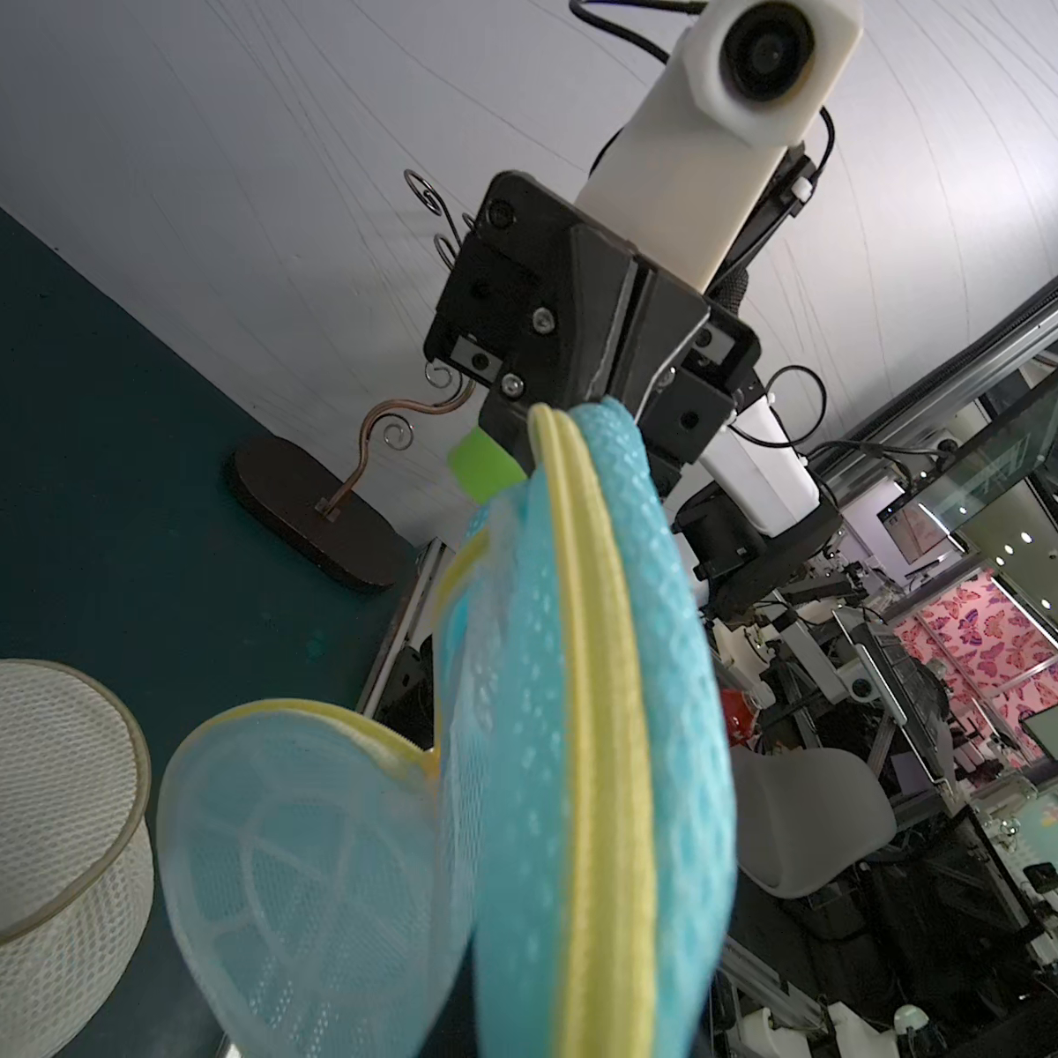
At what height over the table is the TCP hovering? 363 millimeters
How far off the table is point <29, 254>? 0 millimeters
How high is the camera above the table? 437 millimeters
